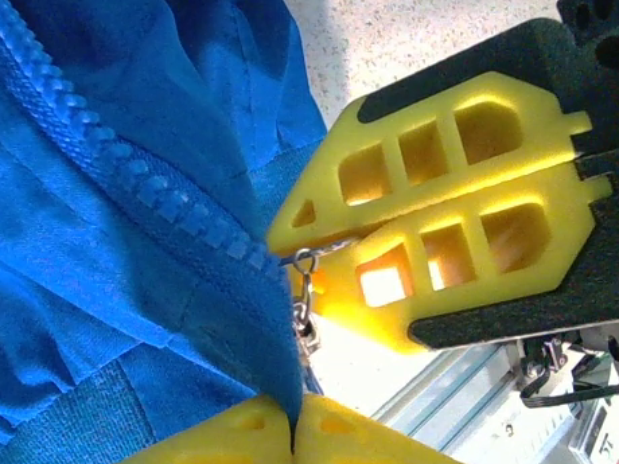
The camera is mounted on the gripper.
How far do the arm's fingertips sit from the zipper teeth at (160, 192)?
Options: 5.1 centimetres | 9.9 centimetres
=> 5.1 centimetres
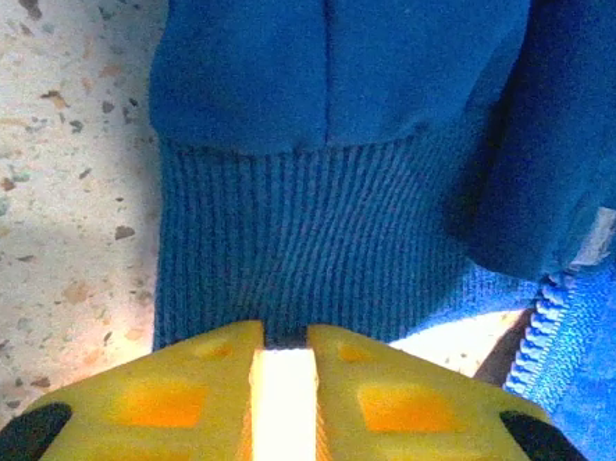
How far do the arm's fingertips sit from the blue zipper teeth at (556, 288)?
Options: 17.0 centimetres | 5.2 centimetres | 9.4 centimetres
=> 5.2 centimetres
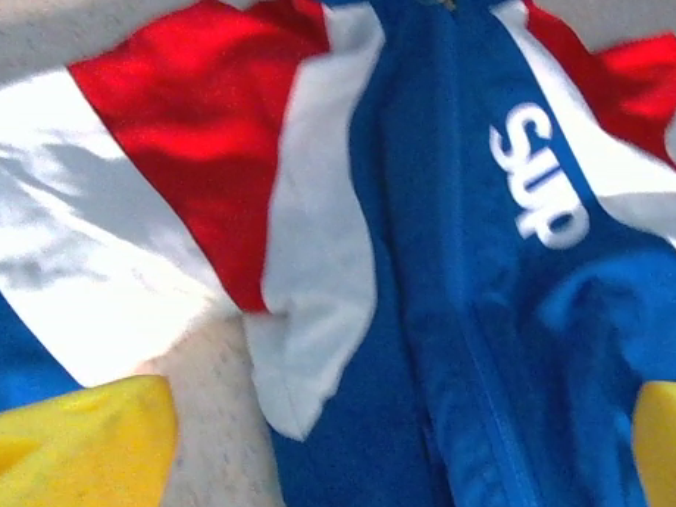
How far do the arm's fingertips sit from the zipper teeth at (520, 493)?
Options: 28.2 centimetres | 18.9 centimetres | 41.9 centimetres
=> 18.9 centimetres
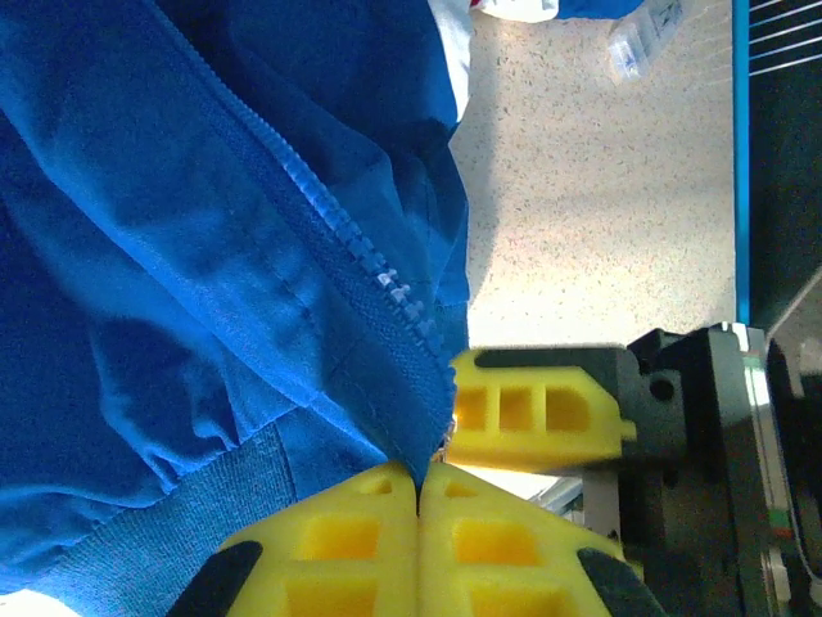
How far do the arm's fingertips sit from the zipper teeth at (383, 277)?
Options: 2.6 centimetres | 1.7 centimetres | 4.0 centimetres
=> 4.0 centimetres
